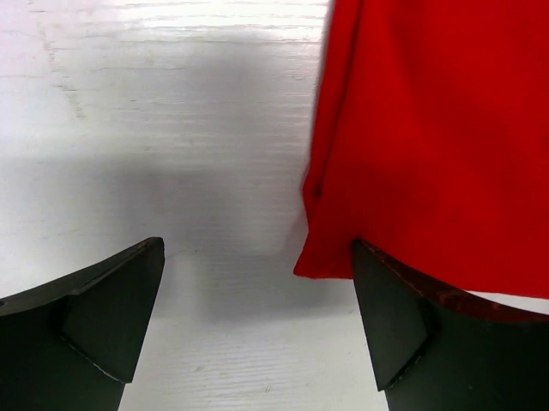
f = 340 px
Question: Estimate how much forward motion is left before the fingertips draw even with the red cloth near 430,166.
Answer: The red cloth near 430,166: 27 millimetres.

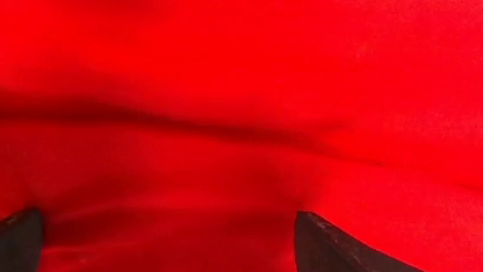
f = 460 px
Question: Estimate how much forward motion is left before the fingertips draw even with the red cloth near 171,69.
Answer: The red cloth near 171,69: 14 millimetres.

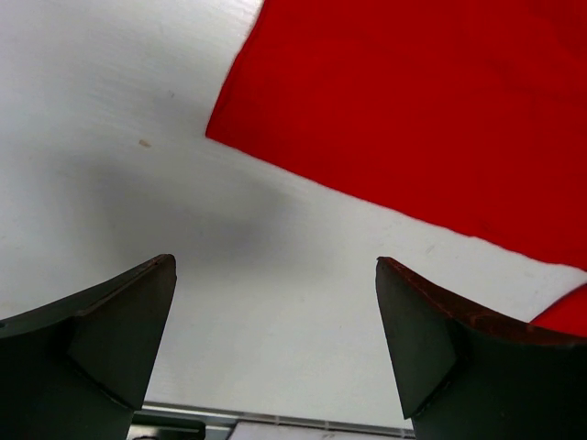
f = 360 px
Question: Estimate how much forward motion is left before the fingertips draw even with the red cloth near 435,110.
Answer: The red cloth near 435,110: 100 millimetres.

